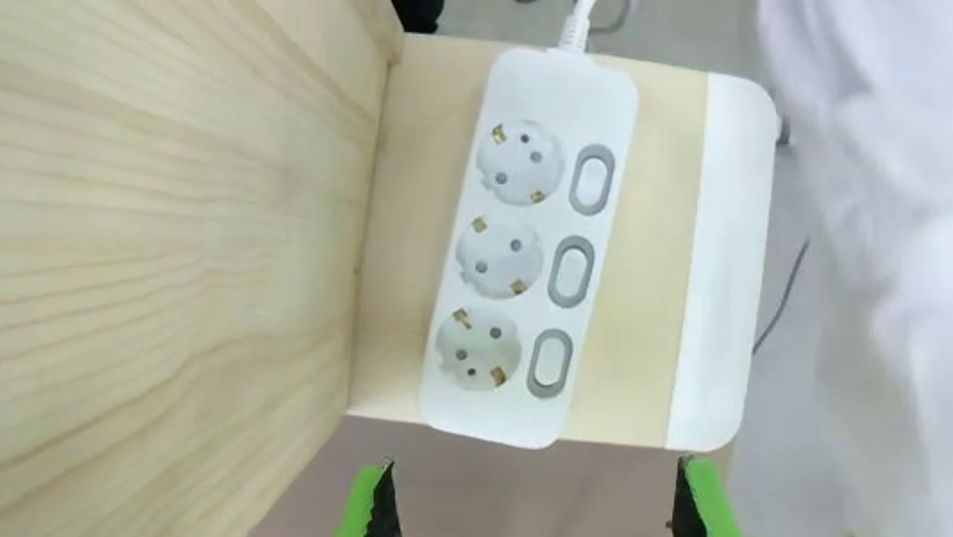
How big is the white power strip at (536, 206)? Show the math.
Actual size: about 18.2 cm
Edge pixels: (483, 437), (573, 50)
Size in pixels = sqrt((573 - 483)^2 + (437 - 50)^2) = 397 px
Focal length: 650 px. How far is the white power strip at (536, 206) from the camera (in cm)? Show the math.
Depth = focal length * actual size / size in pixels = 650 * 18.2 / 397 = 29.8 cm
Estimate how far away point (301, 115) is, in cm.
19.1
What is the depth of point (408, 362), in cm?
32.6
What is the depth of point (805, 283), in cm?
131.6
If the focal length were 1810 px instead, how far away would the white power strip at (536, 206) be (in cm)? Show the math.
Depth = focal length * actual size / size in pixels = 1810 * 18.2 / 397 = 83.0 cm
